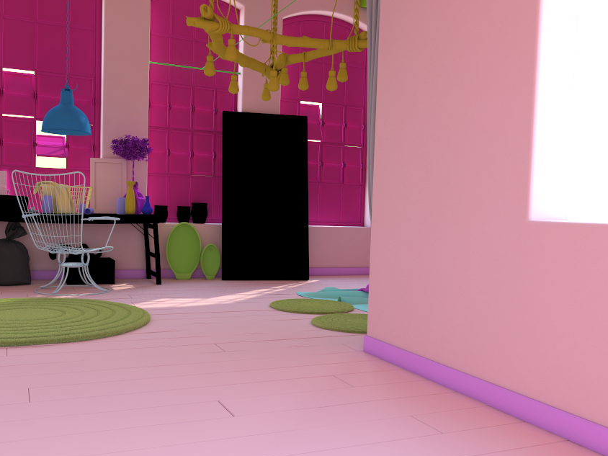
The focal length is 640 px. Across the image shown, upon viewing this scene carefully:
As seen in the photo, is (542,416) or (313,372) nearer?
(542,416)

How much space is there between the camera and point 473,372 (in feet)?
10.8

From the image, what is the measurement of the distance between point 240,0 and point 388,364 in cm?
611

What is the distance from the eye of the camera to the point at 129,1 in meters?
7.90

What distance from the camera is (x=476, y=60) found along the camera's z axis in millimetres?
3320

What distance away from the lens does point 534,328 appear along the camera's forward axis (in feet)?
9.54

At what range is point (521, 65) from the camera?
9.93ft

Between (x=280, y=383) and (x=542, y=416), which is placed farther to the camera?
(x=280, y=383)

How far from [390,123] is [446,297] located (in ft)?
3.97

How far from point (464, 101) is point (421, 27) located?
65 cm

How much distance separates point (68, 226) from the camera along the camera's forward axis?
303 inches

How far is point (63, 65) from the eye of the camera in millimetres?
7808

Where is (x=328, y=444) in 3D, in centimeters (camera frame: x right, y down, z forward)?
(10, 87, 256)

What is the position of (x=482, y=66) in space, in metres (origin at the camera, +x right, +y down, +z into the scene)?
(0.91, -0.82, 3.28)

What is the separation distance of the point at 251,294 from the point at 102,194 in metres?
2.33

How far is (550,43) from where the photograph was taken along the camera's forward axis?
9.75 feet

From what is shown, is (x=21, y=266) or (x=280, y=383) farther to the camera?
(x=21, y=266)

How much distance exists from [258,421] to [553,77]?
207 cm

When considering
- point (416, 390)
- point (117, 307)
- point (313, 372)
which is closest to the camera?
point (416, 390)

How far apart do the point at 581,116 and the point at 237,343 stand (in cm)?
257

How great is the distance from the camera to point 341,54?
937 centimetres

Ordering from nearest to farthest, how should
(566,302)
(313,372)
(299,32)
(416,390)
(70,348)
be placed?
(566,302) < (416,390) < (313,372) < (70,348) < (299,32)

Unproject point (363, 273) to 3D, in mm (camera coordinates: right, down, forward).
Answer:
(876, 670, 9397)
